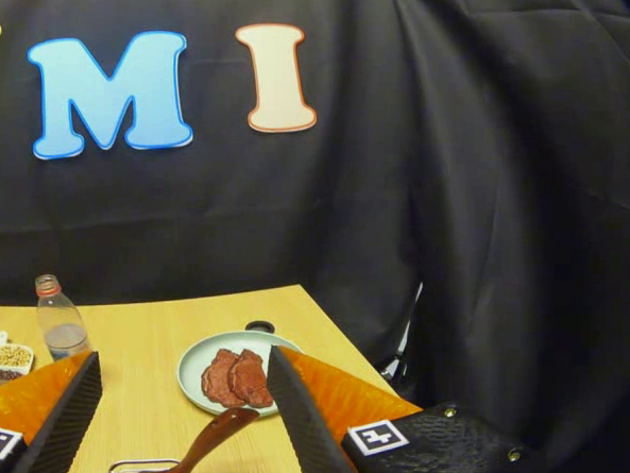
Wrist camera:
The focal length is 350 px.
What is the distance between the camera and the surface at (244,438) (centimetres)?
37.0
What depth does the camera see the surface at (355,79) at (centimetres)?
80.5
Is the surface at (71,230) farther from the camera than the surface at (298,146)? Yes or no?
no
What distance is the surface at (62,23) from the camera at (centimetres)?
45.1
Given 110 centimetres, is the surface at (53,49) nearer the camera than that? Yes or no?
yes
Give the depth of the surface at (298,181) relative to the camera. [centimetres]
81.1
distance the surface at (298,146) and the surface at (62,23)
[centimetres]
65.2
